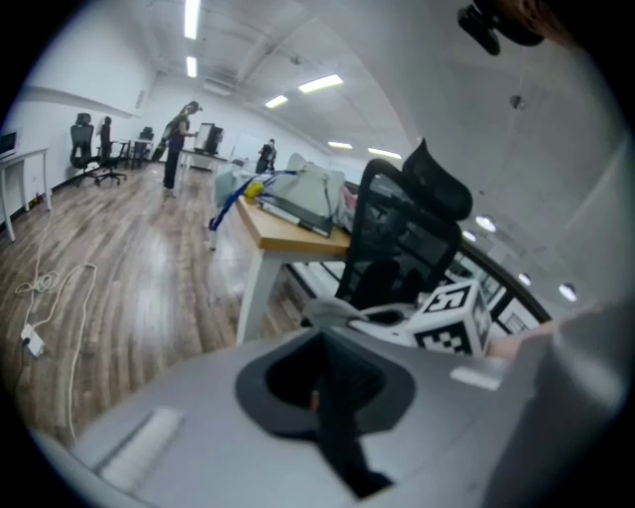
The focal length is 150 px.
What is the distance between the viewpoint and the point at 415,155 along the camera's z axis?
31.2 centimetres

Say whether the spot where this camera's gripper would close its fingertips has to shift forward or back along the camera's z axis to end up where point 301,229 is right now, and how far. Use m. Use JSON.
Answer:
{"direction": "forward", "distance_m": 0.242}

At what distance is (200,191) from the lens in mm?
2337

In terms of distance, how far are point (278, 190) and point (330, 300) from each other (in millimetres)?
424

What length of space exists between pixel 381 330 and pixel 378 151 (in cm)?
547.7

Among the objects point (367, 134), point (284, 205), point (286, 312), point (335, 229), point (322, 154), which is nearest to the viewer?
point (284, 205)

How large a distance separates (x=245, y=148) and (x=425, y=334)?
5771mm

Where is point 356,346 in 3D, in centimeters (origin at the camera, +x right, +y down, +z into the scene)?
(2.2, 5.4, 7.7)

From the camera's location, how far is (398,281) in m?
0.446

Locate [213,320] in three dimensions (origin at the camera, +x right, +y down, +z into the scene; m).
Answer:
(-0.617, 0.395, 0.731)

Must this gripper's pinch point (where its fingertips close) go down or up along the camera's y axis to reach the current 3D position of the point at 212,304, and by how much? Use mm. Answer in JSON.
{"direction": "down", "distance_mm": 269}

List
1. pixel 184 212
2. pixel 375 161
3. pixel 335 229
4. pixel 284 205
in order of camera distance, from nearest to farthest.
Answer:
pixel 375 161 < pixel 284 205 < pixel 335 229 < pixel 184 212

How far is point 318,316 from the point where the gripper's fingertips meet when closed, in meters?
0.174

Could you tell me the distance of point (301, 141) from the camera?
4.499 m

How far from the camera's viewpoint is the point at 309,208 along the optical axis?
500 millimetres

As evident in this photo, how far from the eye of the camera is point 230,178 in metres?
0.403

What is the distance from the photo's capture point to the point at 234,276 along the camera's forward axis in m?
1.118

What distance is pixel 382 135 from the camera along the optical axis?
10.697 feet

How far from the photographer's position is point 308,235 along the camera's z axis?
13.20 inches

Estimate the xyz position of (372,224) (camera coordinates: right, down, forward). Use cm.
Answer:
(13.9, -7.6, 36.5)

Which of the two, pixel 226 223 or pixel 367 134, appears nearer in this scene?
pixel 226 223

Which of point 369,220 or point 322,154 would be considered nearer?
point 369,220

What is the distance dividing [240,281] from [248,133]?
5.191 metres

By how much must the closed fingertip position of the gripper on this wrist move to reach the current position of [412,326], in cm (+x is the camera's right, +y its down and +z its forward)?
(8.5, 1.9, 1.5)

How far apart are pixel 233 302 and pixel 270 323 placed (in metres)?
0.294

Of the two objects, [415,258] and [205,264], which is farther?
[205,264]

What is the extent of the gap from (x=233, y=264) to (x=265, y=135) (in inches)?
199.49
